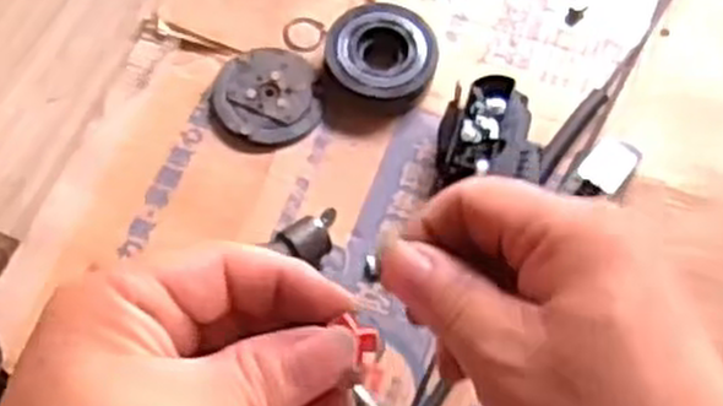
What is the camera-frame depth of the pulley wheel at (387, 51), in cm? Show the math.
Edges: (322, 58), (438, 58)
True span across the line of sight ≈ 10.8 cm
Span in pixels = 438 - 322 = 116 px
Focal length ≈ 980 px
Depth = focal length · true span / span in pixels = 980 · 10.8 / 116 = 91.2 cm
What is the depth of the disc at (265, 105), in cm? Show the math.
Edges: (208, 108), (321, 108)
True span across the line of sight ≈ 10.5 cm
Span in pixels = 321 - 208 = 113 px
Depth = focal length · true span / span in pixels = 980 · 10.5 / 113 = 91.1 cm
